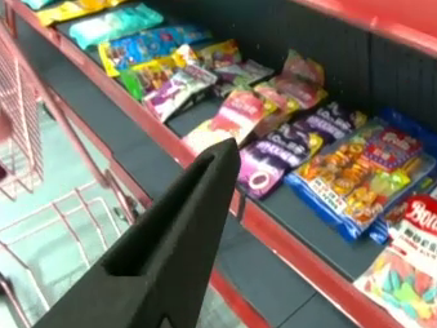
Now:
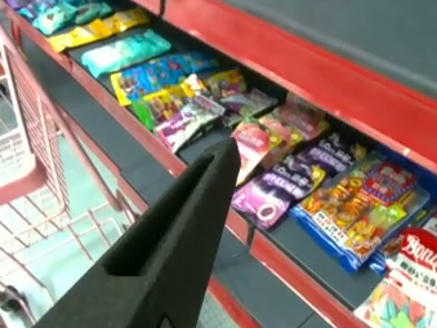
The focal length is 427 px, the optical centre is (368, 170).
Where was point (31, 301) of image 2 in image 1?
[16, 285]
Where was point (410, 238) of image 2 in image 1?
[415, 204]
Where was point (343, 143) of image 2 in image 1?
[343, 112]
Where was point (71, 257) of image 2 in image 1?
[59, 241]
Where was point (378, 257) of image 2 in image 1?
[379, 226]
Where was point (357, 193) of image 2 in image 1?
[357, 159]
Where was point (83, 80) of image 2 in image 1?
[71, 55]
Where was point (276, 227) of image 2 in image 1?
[269, 196]
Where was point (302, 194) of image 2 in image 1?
[298, 162]
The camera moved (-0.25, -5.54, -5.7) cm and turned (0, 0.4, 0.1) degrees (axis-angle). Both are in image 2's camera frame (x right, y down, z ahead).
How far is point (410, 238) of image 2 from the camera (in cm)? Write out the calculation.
In image 1: (415, 204)
Lens distortion: small
Corrected for the turn = (415, 204) rotated by (0, -0.4, -0.1) degrees = (412, 204)
Parallax in y = 204 - 238 = -34 px
Pixels from centre = 204 - 170 = 34 px
Depth = (focal length * move down - pixels from centre * move ahead) / parallax = (427 * (-5.54) - 34 * (-5.7)) / (-34) = (-2365.58 - (-193.8)) / (-34) = -2171.78 / (-34) = 63.9 cm
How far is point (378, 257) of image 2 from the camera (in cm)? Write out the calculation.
In image 1: (379, 226)
Lens distortion: small
Corrected for the turn = (379, 226) rotated by (0, -0.4, -0.1) degrees = (376, 226)
Parallax in y = 226 - 257 = -31 px
Pixels from centre = 226 - 170 = 56 px
Depth = (focal length * move down - pixels from centre * move ahead) / parallax = (427 * (-5.54) - 56 * (-5.7)) / (-31) = (-2365.58 - (-319.2)) / (-31) = -2046.38 / (-31) = 66.0 cm
